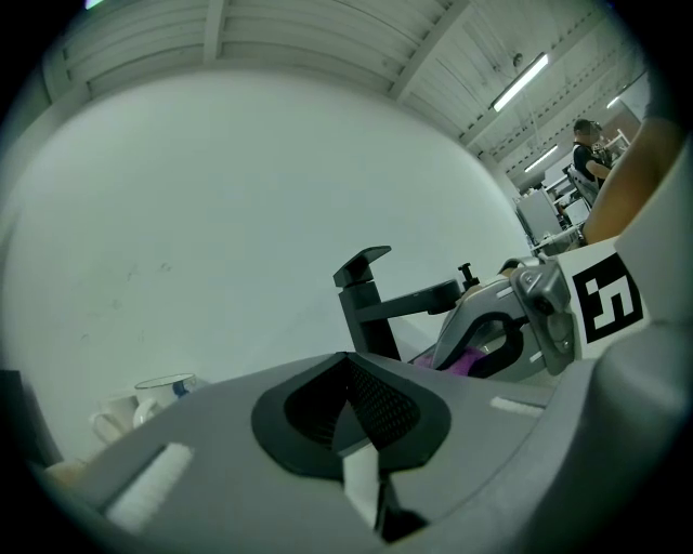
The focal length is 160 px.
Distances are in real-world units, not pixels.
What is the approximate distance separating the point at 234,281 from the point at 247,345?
0.09 metres

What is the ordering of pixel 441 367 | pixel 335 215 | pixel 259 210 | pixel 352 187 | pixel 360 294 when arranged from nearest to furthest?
pixel 441 367 < pixel 360 294 < pixel 259 210 < pixel 335 215 < pixel 352 187

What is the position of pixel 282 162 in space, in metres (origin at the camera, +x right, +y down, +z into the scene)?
(-0.145, -0.250, 0.308)

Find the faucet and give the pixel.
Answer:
(364,304)

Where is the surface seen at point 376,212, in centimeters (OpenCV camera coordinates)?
(6.8, -14.6, 36.8)

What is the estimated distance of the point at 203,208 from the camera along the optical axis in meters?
0.21

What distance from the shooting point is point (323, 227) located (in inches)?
11.68

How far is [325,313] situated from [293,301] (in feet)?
0.17

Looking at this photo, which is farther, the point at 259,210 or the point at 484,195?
the point at 484,195

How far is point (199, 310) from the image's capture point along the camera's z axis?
0.581 feet

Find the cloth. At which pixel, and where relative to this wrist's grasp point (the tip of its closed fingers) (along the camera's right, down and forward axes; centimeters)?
(460,359), offset (10.2, 2.9, 1.9)

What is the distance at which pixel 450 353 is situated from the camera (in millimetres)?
130

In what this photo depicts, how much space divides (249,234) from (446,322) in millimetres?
295

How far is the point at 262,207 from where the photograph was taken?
0.26 meters

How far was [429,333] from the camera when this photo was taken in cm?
31.9

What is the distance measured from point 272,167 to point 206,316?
0.31 meters

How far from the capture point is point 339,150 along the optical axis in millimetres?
399

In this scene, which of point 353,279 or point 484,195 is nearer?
point 353,279

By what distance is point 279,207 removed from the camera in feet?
0.90
